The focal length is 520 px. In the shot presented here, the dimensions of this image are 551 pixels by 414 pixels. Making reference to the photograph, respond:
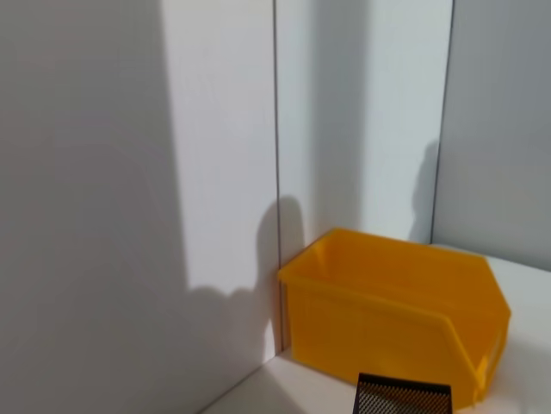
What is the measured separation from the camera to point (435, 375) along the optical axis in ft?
1.661

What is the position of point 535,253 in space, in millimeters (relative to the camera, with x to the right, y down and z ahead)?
(414, 68, 824)

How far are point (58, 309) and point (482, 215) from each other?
69.1 centimetres

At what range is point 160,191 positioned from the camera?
0.440 meters

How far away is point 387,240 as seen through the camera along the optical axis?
628 mm

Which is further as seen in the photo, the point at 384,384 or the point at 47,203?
the point at 384,384

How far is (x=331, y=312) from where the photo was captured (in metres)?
0.548

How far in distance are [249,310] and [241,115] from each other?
214 millimetres

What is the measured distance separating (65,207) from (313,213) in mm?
319

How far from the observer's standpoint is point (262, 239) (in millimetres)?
560

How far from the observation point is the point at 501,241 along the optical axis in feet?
2.798

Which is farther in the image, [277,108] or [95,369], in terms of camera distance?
[277,108]

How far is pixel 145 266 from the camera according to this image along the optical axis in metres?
0.446

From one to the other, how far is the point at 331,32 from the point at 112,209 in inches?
12.36

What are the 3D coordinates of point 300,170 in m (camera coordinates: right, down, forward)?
(0.034, -0.043, 0.585)

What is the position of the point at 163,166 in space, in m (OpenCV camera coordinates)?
(-0.088, -0.036, 0.435)

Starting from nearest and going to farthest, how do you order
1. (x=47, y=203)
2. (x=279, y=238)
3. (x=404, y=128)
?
(x=47, y=203) < (x=279, y=238) < (x=404, y=128)

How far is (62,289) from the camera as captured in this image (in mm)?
389

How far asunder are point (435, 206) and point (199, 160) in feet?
1.855

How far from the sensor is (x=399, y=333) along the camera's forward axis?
0.511 metres

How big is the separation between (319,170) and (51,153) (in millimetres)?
330

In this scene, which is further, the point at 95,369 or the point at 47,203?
the point at 95,369

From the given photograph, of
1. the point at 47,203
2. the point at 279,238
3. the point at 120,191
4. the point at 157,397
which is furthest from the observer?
the point at 279,238
